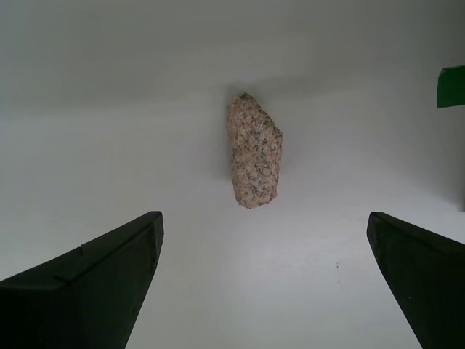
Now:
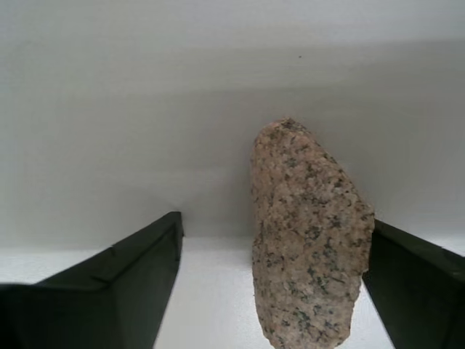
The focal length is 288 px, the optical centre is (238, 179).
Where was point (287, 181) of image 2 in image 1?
[243, 125]
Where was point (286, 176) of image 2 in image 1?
[242, 122]
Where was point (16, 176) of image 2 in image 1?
[95, 137]
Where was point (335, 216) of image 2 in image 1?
[264, 138]
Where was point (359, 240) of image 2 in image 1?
[274, 147]
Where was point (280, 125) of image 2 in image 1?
[238, 97]
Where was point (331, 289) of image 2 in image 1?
[264, 172]
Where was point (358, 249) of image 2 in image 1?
[274, 152]
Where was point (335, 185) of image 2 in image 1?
[263, 124]
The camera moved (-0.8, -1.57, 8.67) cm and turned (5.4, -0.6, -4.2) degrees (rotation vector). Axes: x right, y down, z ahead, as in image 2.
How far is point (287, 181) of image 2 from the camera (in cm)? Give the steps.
Same point in image 1: (243, 125)
Lens distortion: small
Without the rotation = (243, 125) rotated by (-5.4, 0.6, 4.2) degrees = (249, 153)
Disparity in x = 249 - 287 = -38 px
Pixels from centre = 249 - 238 = 11 px
Depth = (focal length * move right - pixels from centre * move ahead) / disparity = (288 * (-0.8) - 11 * 8.67) / (-38) = (-230.4 - 95.37) / (-38) = -325.77 / (-38) = 8.6 cm
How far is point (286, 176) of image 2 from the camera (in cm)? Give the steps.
Same point in image 1: (242, 122)
Lens distortion: small
Without the rotation = (242, 122) rotated by (-5.4, 0.6, 4.2) degrees = (248, 150)
Disparity in x = 248 - 286 = -38 px
Pixels from centre = 248 - 238 = 10 px
Depth = (focal length * move right - pixels from centre * move ahead) / disparity = (288 * (-0.8) - 10 * 8.67) / (-38) = (-230.4 - 86.7) / (-38) = -317.1 / (-38) = 8.3 cm
